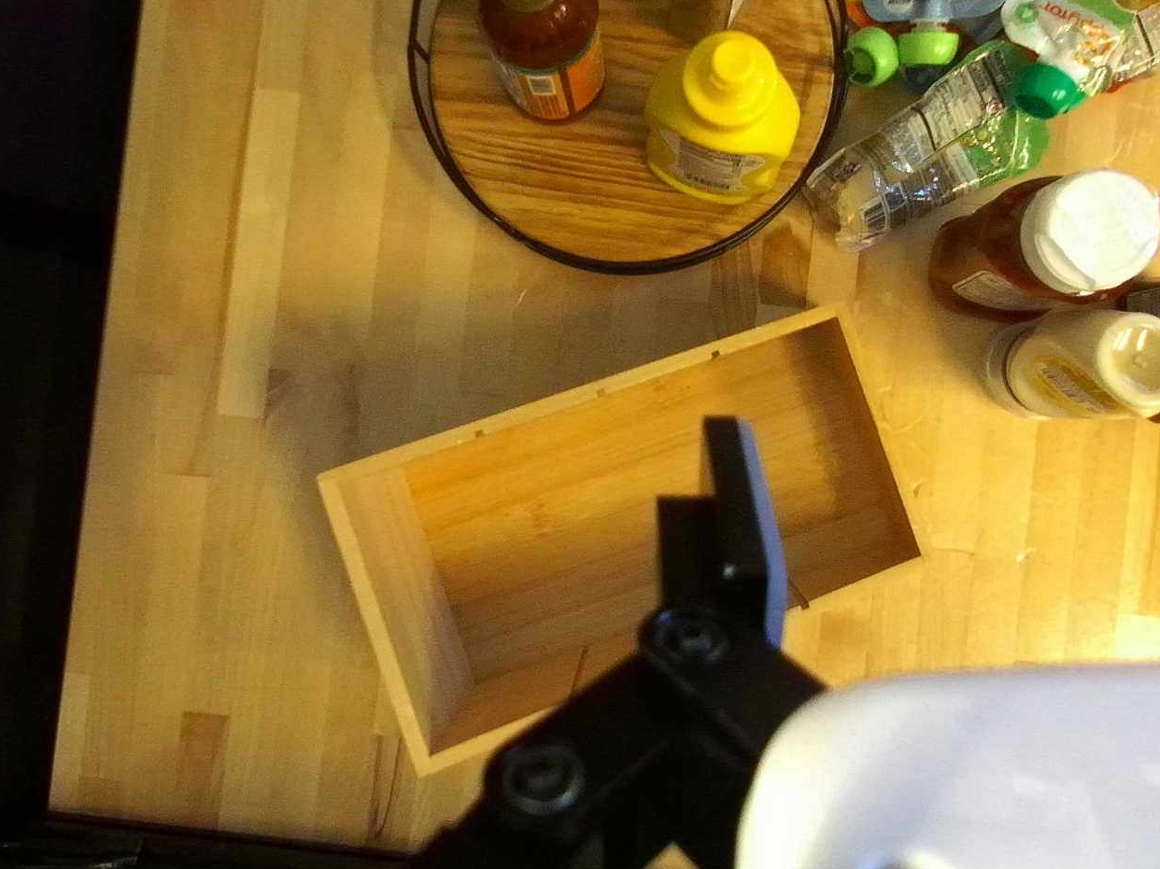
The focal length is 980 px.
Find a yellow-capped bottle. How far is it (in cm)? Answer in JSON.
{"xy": [722, 109], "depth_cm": 41.2}
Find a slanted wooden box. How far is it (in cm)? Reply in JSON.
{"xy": [498, 515], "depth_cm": 56.2}
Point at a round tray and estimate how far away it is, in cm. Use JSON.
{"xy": [554, 179], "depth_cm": 55.2}
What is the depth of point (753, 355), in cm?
56.1
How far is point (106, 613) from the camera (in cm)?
57.8
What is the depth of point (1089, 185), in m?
0.422
